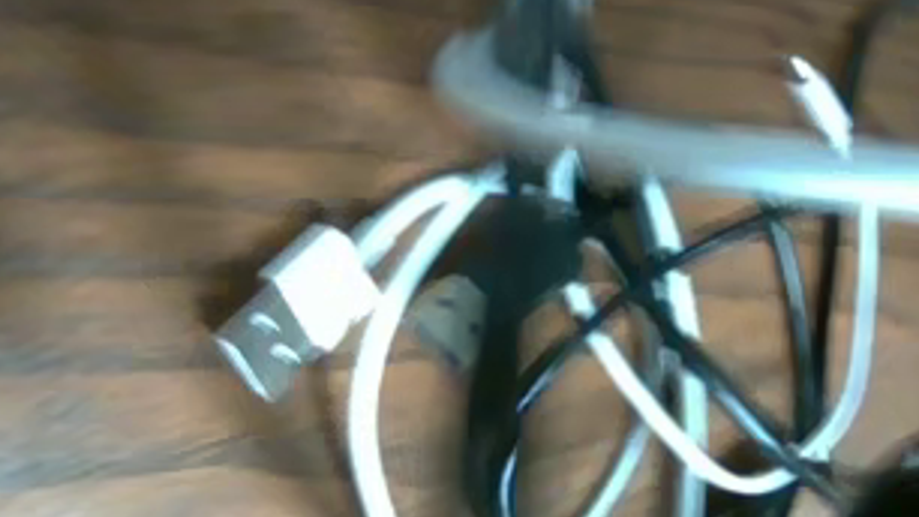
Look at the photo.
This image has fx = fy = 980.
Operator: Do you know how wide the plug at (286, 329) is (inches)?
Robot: About 0.6 in.
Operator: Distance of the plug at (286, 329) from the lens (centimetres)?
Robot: About 15.1 cm.
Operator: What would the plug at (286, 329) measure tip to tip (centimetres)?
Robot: About 2.6 cm.
